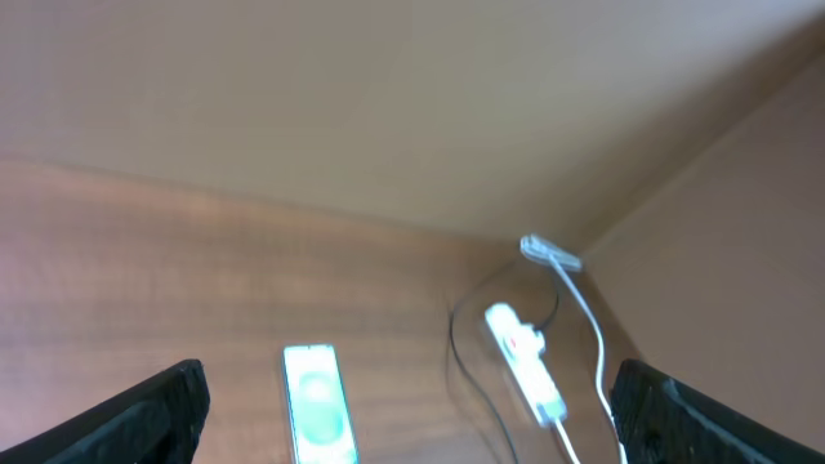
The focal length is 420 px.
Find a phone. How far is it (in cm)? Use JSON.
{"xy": [319, 411], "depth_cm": 48.9}
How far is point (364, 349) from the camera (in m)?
0.58
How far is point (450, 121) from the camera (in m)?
0.66
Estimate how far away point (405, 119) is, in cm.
63.4
